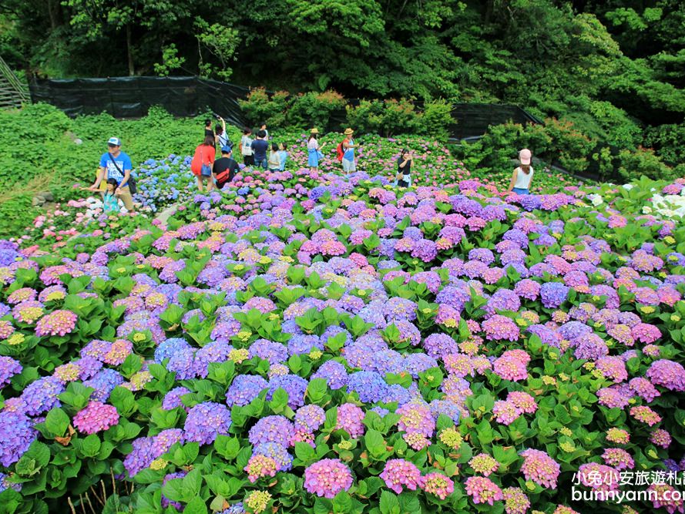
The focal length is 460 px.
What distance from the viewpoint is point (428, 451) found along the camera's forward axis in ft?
7.69

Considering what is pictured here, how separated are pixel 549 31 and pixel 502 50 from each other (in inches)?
70.2

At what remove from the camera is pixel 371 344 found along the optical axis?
9.60 ft

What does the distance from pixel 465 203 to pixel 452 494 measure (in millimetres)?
2946

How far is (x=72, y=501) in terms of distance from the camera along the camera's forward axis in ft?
7.47

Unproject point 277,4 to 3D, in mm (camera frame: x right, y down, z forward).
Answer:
(-2333, -8985, 16246)

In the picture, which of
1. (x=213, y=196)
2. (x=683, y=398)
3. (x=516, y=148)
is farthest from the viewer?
(x=516, y=148)

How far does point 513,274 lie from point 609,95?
64.5 ft

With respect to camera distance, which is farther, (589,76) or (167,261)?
(589,76)

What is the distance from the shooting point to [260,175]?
6131mm

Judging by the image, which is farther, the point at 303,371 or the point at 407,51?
the point at 407,51

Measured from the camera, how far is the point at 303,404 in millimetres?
2497

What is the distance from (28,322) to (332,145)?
39.6 ft

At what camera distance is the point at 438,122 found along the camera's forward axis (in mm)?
15343

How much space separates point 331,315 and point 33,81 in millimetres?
17335

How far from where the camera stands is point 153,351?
2.97 meters

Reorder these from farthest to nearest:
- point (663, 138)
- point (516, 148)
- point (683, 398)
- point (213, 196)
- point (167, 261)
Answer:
point (663, 138), point (516, 148), point (213, 196), point (167, 261), point (683, 398)

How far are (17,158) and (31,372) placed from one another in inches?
372

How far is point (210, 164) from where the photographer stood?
751cm

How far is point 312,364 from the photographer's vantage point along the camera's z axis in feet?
9.03

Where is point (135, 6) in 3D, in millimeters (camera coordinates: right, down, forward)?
(-7037, -8497, 15427)

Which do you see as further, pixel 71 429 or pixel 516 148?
pixel 516 148

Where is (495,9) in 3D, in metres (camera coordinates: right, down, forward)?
(6.40, -10.34, 19.25)
